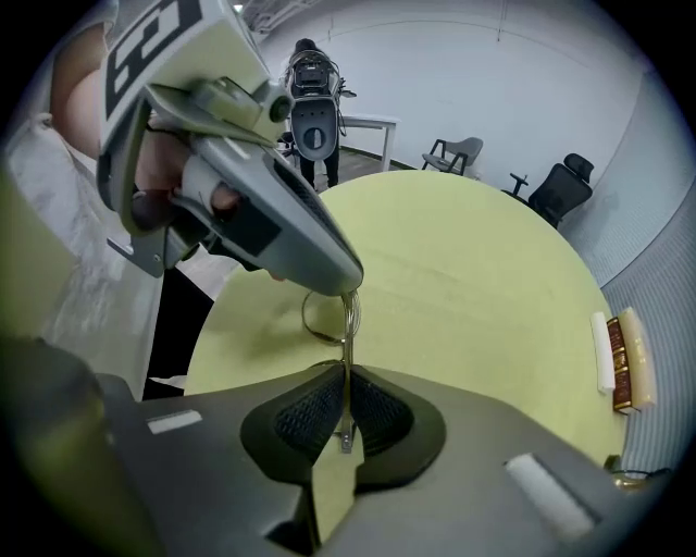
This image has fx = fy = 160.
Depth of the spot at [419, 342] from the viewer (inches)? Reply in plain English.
The spot at [419, 342] is at a depth of 5.4 inches.
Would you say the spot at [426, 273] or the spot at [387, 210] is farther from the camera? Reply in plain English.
Of the pair the spot at [426, 273] and the spot at [387, 210], the one farther out is the spot at [387, 210].
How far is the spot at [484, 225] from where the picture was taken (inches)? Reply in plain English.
The spot at [484, 225] appears at a camera distance of 9.8 inches.
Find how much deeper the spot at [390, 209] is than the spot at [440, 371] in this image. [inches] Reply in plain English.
Compared with the spot at [440, 371], the spot at [390, 209] is farther from the lens by 5.1 inches.
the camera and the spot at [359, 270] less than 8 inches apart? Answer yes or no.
Yes.
